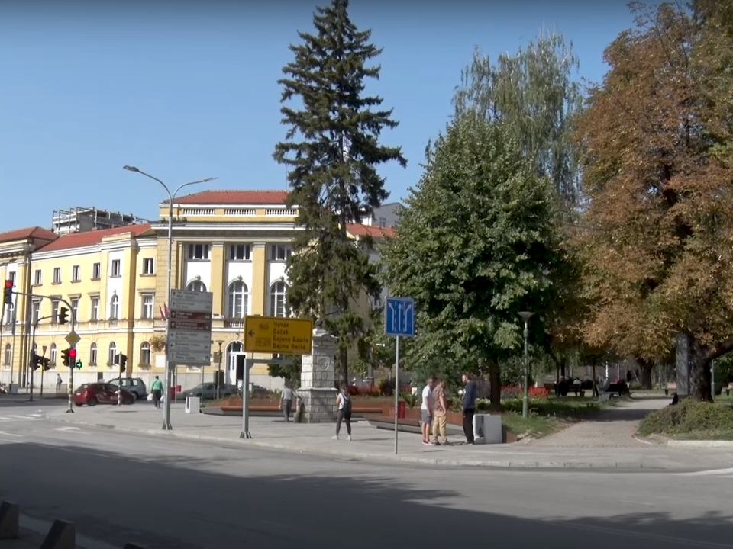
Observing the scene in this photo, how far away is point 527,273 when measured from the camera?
104ft

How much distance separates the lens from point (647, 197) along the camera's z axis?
30778 mm

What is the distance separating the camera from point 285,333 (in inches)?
1259

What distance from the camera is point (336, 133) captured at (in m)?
49.6

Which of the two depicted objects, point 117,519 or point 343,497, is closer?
point 117,519

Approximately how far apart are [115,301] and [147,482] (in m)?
65.9

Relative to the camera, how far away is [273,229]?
241 ft

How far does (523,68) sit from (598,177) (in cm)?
1293

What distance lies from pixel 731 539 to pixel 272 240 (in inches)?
2534

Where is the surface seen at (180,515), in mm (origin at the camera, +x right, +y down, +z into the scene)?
(-2485, 3229, 12513)

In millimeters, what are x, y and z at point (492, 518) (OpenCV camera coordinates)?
(1650, 3197, 12223)

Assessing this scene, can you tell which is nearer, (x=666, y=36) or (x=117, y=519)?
(x=117, y=519)

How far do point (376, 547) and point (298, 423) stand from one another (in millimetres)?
24883

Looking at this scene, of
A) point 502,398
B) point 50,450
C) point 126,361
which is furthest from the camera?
point 126,361

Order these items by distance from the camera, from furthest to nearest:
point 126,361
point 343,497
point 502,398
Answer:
point 126,361 > point 502,398 > point 343,497

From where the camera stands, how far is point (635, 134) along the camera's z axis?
30.5m

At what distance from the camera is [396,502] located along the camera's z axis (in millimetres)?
13929

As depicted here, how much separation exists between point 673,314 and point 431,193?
31.4 ft

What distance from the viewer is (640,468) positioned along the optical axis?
2075 centimetres

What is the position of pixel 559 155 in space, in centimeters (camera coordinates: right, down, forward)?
(881, -543, 4276)

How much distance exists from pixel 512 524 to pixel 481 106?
115 ft

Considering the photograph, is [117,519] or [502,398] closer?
[117,519]

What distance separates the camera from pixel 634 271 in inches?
1166
